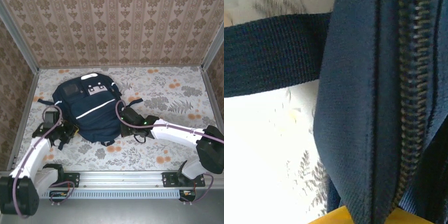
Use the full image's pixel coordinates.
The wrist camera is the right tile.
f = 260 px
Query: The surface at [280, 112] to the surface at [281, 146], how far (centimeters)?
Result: 2.1 cm
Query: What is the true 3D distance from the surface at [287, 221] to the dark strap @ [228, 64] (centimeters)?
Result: 11.0 cm
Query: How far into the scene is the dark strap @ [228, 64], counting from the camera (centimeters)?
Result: 11.1 cm
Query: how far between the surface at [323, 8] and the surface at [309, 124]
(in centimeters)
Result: 6.4 cm
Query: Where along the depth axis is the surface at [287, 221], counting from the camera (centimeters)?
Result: 17.1 cm
